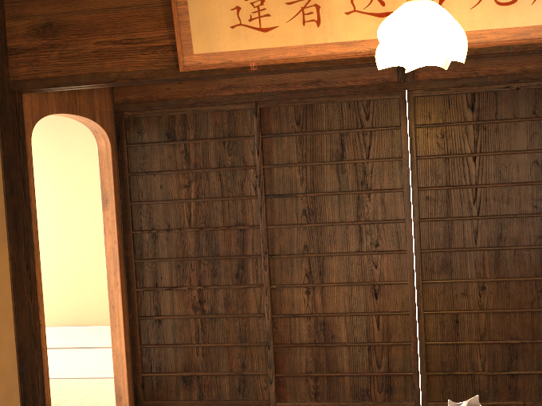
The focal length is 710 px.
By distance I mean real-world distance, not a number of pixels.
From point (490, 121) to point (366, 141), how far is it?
758mm

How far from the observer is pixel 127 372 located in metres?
4.69

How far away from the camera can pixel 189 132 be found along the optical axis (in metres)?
4.66

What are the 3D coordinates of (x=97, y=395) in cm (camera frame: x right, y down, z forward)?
(-126, 141, 524)

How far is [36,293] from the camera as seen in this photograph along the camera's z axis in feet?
12.1

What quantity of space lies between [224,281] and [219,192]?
58cm

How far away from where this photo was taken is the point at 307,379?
4510 millimetres

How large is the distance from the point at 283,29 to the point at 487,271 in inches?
79.7

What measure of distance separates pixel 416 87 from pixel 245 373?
84.0 inches

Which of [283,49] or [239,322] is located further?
[239,322]

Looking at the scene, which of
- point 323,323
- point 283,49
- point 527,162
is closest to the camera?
point 283,49

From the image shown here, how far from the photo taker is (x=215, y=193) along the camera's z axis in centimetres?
464

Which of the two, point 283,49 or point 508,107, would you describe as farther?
point 508,107

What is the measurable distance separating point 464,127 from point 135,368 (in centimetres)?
266

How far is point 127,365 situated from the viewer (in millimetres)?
4688

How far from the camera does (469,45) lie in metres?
3.05

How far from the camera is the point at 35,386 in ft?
11.9

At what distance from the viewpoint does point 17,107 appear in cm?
362

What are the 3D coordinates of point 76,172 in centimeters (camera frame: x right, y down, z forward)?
(-213, -34, 795)

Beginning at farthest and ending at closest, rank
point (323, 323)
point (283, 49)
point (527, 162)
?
point (323, 323)
point (527, 162)
point (283, 49)

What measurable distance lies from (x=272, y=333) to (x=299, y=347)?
190 mm

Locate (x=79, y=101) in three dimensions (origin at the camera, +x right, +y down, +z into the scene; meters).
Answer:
(-1.12, -0.60, 4.25)
